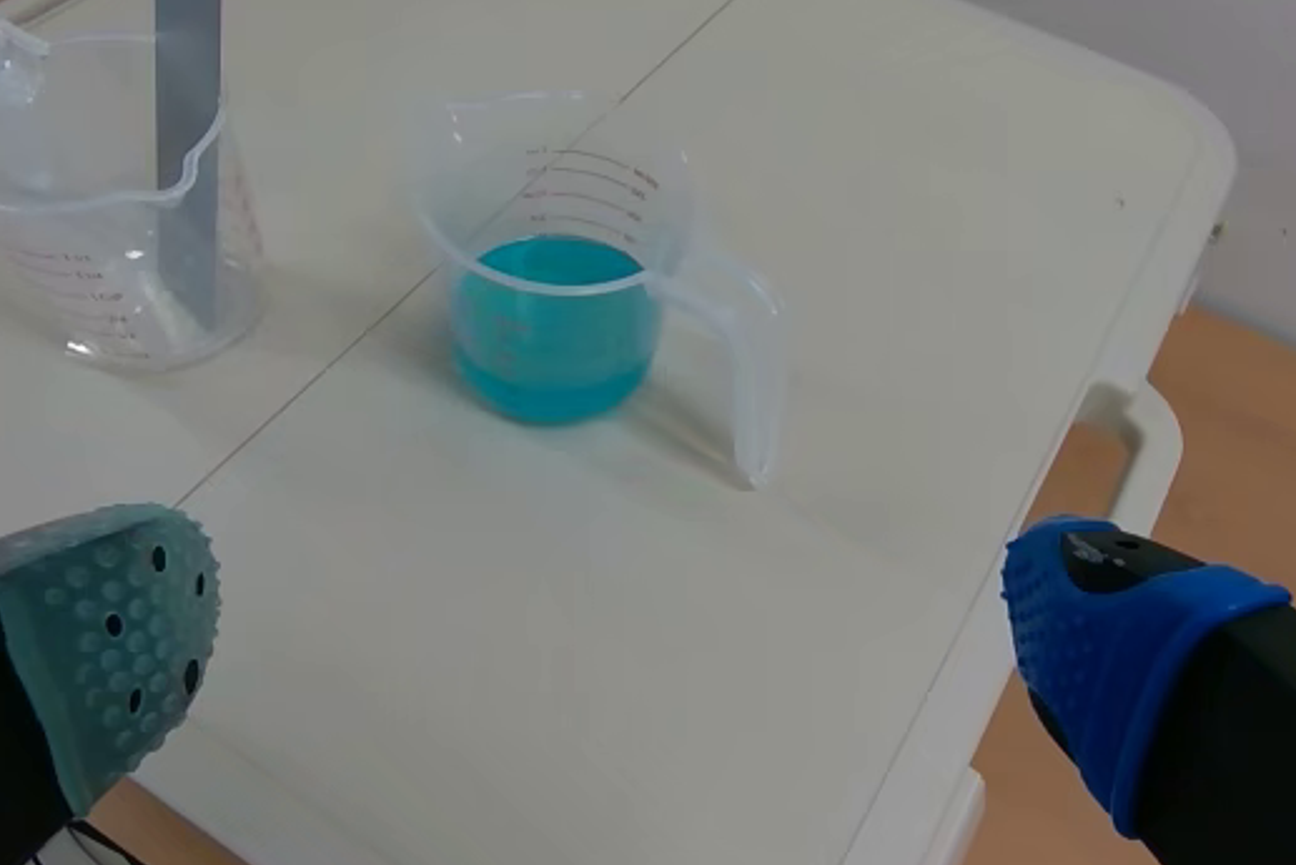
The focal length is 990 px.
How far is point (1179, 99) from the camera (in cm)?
50.2
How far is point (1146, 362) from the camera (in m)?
0.403
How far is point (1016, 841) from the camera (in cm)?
50.7
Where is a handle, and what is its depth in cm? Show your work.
Location: (1141, 419)
Edge pixels: (1119, 389), (1157, 514)
Size in the image = √((1157 - 1119)² + (514 - 389)²) = 131 px
Real size ≈ 5.4 cm
Distance from the camera = focal length · real size / size in the image = 990 · 5.4 / 131 = 40.8 cm
